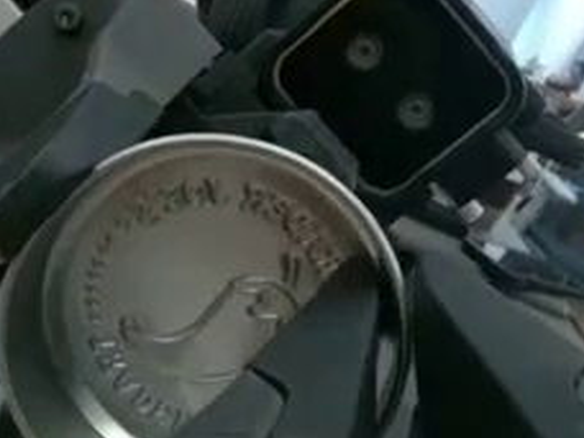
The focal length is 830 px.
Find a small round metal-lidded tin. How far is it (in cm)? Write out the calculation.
Location: (190, 249)
Opposite edges: (5, 377), (335, 180)
Span in pixels = √((335 − 5)² + (377 − 180)²) = 384 px
Physical span ≈ 4.9 cm
Depth = focal length × physical span / span in pixels = 830 × 4.9 / 384 = 10.6 cm
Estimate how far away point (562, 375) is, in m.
0.071
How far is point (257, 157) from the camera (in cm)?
10.4
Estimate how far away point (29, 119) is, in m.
0.152
